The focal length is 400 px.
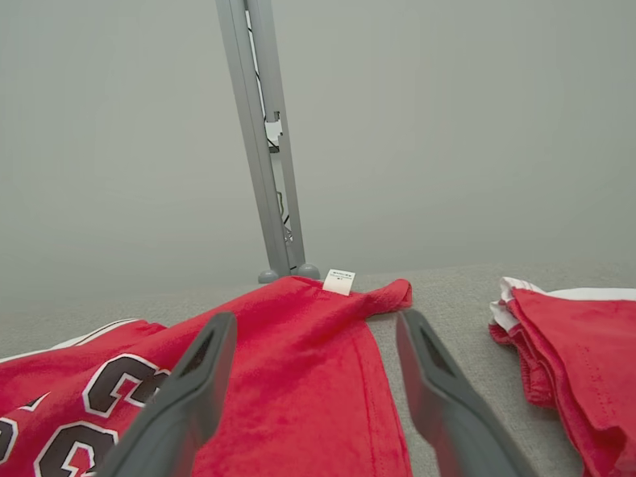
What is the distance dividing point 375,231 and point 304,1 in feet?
1.18

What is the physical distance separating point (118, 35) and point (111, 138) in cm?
14.7

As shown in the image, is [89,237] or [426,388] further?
[89,237]

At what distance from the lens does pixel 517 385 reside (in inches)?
9.70

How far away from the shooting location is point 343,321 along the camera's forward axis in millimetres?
302

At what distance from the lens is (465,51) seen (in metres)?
0.56

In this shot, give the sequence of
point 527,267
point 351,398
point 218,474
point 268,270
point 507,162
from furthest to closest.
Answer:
point 268,270 > point 507,162 > point 527,267 > point 351,398 > point 218,474

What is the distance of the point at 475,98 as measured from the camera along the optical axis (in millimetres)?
590

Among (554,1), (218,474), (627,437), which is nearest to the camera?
(627,437)

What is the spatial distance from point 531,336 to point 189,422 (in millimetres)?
207

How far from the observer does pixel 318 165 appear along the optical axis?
0.64 meters

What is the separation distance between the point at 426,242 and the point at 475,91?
0.807 feet

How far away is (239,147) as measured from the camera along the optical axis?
2.031 ft

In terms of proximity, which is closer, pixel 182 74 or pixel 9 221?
pixel 182 74

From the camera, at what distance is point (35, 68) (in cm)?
56.8

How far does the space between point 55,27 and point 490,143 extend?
25.69 inches

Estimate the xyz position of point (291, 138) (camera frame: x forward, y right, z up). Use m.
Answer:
(0.623, -0.043, 0.154)

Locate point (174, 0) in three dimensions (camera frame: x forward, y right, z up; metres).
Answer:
(0.538, -0.195, 0.322)

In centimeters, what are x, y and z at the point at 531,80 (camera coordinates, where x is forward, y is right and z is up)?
(57.8, 30.4, 22.5)

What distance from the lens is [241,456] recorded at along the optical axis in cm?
21.1

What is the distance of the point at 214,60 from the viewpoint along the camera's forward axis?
1.868ft

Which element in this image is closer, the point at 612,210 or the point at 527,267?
the point at 527,267

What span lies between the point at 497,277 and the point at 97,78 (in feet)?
1.95
